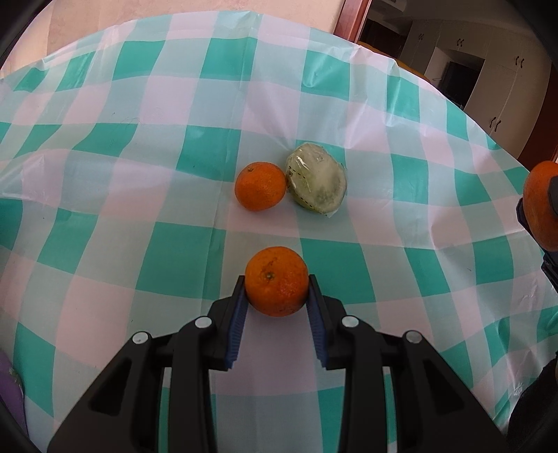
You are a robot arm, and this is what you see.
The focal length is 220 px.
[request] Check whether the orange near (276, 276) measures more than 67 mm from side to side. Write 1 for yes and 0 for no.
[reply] 0
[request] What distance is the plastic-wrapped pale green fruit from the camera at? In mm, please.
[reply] Along the camera's viewing axis, the plastic-wrapped pale green fruit is 176 mm out.
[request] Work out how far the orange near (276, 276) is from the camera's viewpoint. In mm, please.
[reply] The distance between the lens and the orange near (276, 276) is 99 mm.
